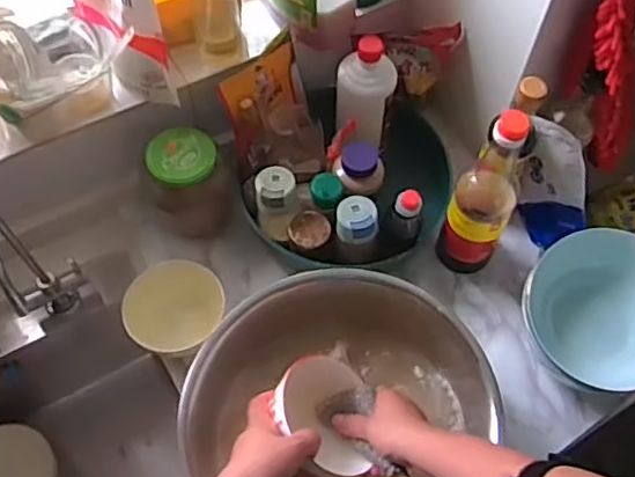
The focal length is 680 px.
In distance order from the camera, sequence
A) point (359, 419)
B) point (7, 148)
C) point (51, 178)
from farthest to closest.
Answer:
point (51, 178)
point (7, 148)
point (359, 419)

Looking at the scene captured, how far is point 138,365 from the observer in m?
1.013

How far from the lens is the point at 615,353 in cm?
80.5

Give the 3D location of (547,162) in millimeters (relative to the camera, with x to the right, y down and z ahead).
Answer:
(303, -99, 869)

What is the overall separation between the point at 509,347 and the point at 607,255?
0.175 m

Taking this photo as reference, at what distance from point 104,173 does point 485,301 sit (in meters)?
0.542

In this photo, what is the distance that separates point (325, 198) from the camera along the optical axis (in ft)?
2.705

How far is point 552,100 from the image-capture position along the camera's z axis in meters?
0.878

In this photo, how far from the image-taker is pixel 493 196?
79.3cm

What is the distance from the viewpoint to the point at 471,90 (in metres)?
0.923

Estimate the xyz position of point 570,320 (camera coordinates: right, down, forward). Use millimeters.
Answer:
(317, 102, 818)

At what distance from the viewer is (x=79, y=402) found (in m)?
0.991

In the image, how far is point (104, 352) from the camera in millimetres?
1001

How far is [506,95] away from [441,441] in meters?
0.477

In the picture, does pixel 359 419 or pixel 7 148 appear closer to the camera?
pixel 359 419

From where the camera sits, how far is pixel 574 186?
0.856m

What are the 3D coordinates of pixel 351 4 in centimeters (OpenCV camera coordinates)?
(4.5, -29.7, 86.4)

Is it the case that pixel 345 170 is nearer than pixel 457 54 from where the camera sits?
Yes

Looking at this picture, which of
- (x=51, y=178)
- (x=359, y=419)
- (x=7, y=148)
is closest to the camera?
(x=359, y=419)

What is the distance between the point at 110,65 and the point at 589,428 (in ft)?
2.392

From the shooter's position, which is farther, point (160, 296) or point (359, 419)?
point (160, 296)

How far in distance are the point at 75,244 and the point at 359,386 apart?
1.453 ft

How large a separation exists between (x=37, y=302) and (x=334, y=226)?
14.77 inches
